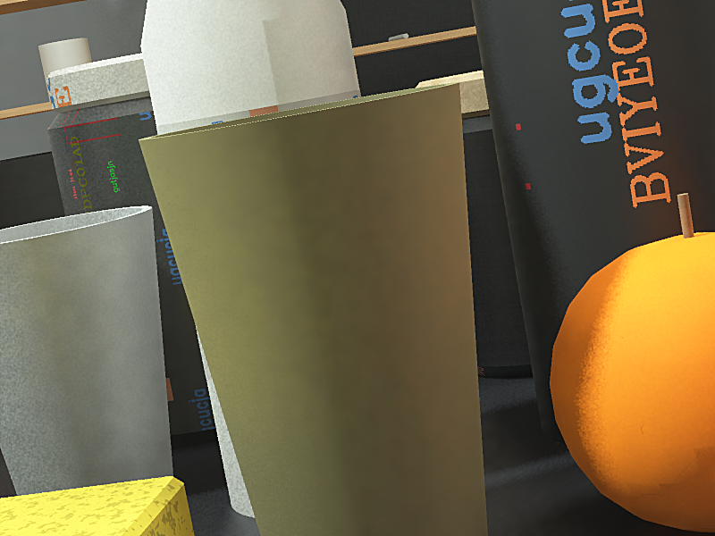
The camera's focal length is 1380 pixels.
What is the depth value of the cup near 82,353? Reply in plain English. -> I'd say 0.415 m.
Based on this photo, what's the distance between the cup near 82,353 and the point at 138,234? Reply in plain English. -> 0.040 m
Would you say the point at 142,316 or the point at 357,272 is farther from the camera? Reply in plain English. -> The point at 142,316 is the more distant one.
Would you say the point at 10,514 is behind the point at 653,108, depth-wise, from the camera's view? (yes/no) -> no
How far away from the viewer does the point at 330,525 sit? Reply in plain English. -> I'd estimate 0.316 m.
